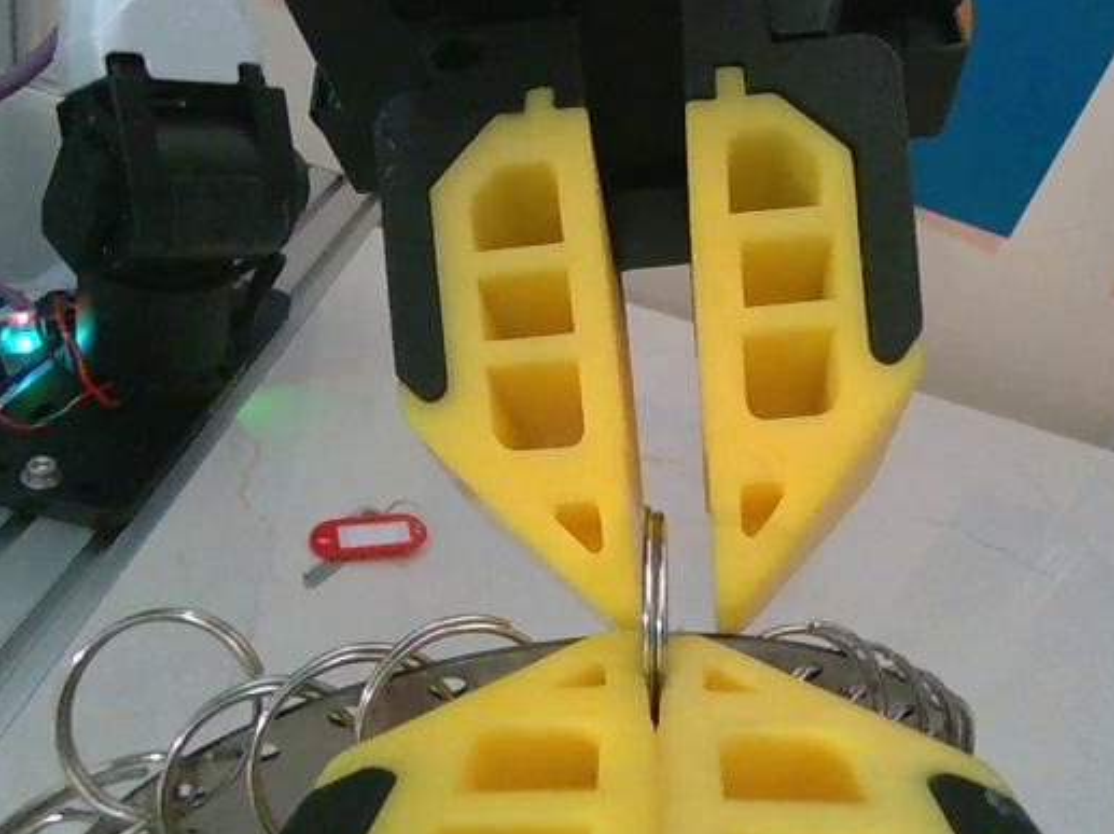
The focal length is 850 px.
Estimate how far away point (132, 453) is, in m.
0.355
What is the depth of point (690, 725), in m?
0.071
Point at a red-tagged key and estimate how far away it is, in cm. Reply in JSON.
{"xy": [356, 537], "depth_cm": 36.2}
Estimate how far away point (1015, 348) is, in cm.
76.9
